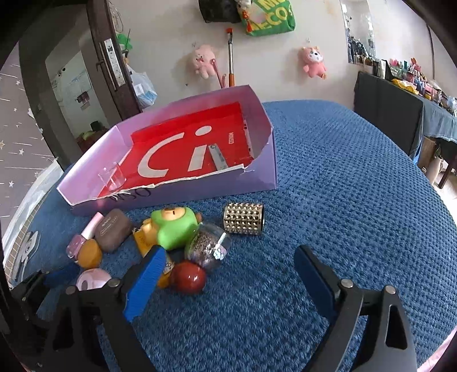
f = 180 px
**Question:** Which way does the studded gold cylinder seen at (x=243, y=219) slide in the picture if it's pulled away from the green toy, right or left?
**Answer:** Right.

**Question:** With pixel x growing to the right, is the x of the green toy minus the x of the studded gold cylinder seen at (x=243, y=219) positive or negative?
**Answer:** Negative.

**Question:** Reading the photo row by row from the bottom, which of the red ball or the studded gold cylinder seen at (x=243, y=219) would you reach first?
**Answer:** The red ball.

